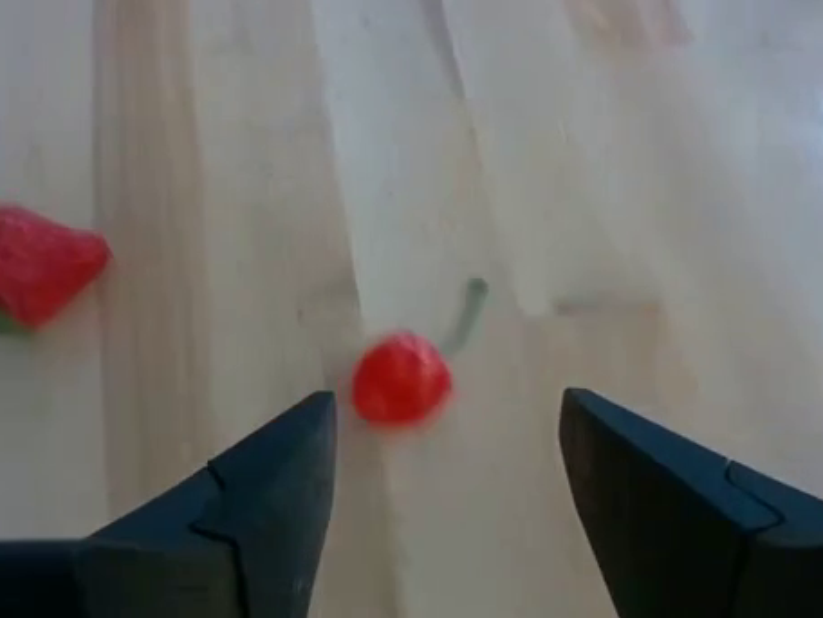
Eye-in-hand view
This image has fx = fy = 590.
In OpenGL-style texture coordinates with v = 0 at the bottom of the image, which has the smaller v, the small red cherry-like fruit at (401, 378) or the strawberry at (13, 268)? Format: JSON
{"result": "the small red cherry-like fruit"}

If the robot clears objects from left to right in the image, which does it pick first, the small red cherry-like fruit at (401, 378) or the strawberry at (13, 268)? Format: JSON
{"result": "the strawberry"}

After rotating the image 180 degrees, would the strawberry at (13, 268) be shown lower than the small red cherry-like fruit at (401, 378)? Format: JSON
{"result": "yes"}

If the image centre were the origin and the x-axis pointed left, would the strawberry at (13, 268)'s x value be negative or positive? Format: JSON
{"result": "positive"}

